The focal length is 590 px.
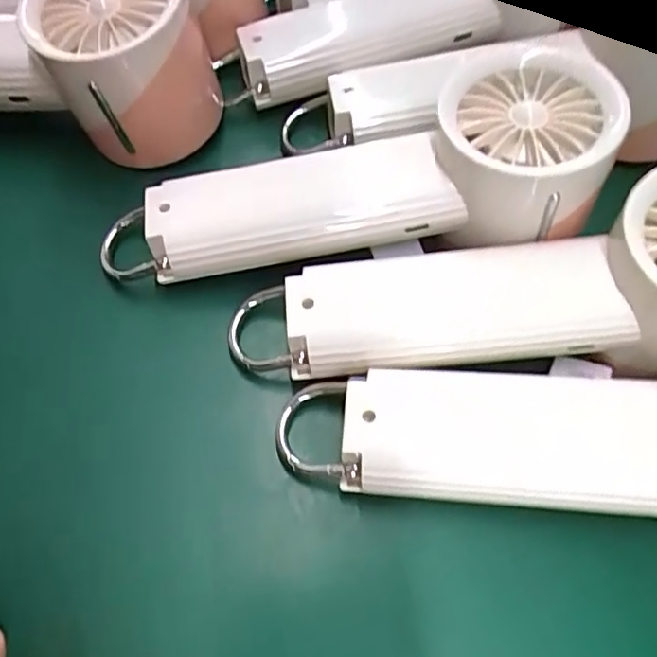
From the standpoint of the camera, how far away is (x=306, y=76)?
0.265 metres

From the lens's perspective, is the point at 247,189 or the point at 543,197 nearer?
the point at 543,197

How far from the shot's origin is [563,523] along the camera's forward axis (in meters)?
0.199

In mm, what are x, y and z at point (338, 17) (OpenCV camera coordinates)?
(5, -144, 272)

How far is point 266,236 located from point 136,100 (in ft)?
0.246

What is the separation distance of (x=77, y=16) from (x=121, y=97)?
0.034 m

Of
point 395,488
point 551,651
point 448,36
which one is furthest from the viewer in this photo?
point 448,36

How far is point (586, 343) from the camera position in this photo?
19.5 cm

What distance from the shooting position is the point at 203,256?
0.214m

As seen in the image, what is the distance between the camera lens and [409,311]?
7.89 inches

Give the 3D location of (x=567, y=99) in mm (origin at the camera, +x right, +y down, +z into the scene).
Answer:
(84, -80, 206)

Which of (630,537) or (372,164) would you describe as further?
(372,164)

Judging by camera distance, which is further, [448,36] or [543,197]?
[448,36]

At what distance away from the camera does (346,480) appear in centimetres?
19.3

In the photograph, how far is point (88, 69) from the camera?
0.207 meters

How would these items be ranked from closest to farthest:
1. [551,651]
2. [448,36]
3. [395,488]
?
[395,488] → [551,651] → [448,36]

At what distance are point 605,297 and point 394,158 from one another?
0.300 feet

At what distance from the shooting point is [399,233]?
219 mm

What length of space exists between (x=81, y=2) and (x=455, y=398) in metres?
0.194

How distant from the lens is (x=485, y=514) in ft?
0.675

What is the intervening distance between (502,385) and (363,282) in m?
0.059

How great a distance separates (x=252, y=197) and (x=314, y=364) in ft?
0.221

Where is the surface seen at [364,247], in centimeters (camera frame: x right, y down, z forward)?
(1.4, -3.1, 22.5)
